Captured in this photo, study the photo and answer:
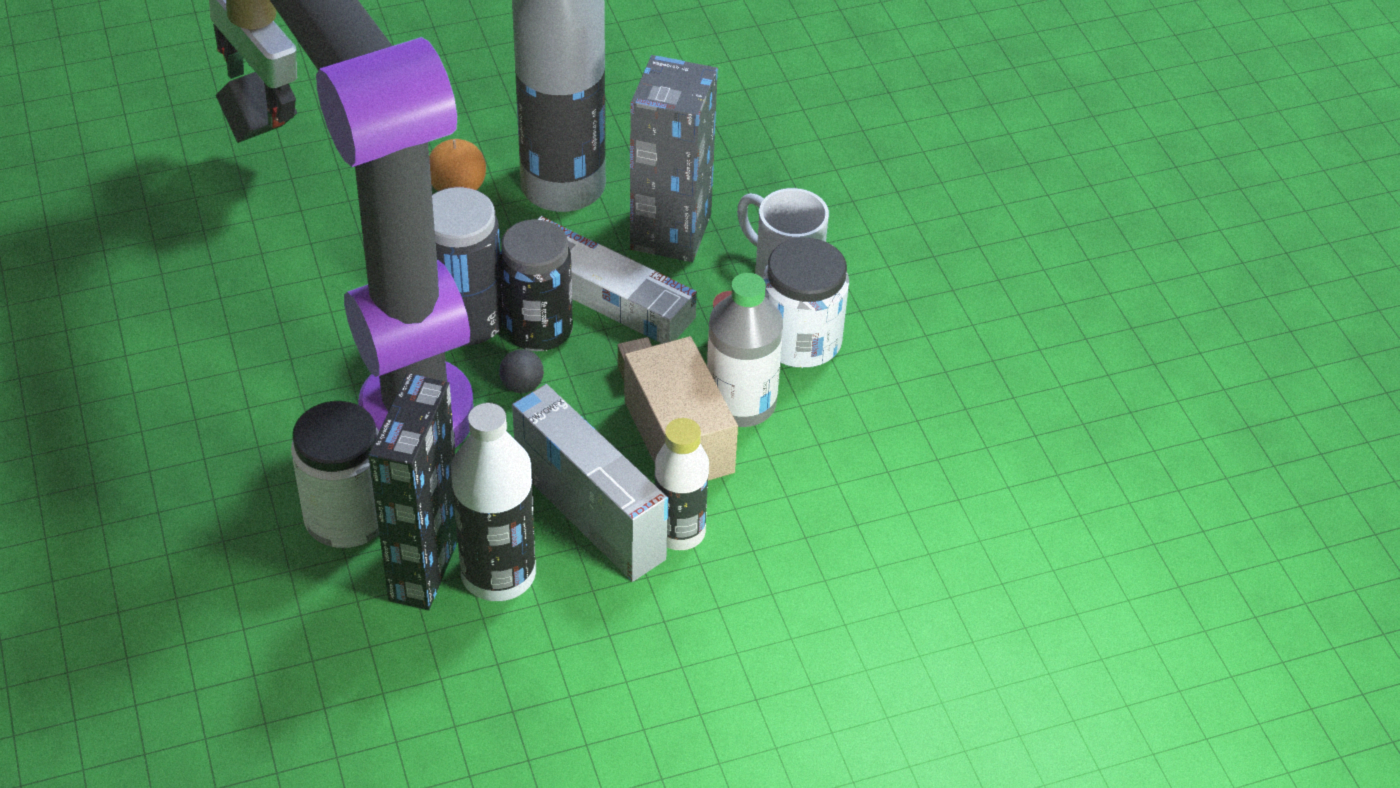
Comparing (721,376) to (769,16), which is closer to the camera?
(721,376)

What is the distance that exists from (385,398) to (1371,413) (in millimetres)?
927

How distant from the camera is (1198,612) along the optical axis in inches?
73.13

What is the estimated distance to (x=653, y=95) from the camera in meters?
1.996

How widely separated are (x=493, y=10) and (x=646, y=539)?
2.627 feet

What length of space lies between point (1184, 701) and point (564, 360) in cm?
65.7

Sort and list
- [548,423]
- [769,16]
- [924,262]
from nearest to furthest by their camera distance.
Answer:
[548,423], [924,262], [769,16]

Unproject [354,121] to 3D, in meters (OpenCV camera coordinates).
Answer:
(-0.265, -0.209, 1.630)

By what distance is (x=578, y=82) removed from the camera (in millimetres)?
2046

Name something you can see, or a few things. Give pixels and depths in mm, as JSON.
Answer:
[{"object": "jar", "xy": [808, 299], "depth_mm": 1962}]

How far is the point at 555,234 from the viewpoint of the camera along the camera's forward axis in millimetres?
1975

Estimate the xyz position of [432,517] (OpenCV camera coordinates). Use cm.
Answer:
(-22.4, 10.4, 178.1)

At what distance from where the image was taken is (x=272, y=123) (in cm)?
210.0

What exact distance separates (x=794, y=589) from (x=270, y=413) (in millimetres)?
520

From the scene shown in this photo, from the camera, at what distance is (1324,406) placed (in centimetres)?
202.1

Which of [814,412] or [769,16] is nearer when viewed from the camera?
[814,412]

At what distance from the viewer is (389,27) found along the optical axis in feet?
7.724

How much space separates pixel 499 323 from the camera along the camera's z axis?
2043 mm
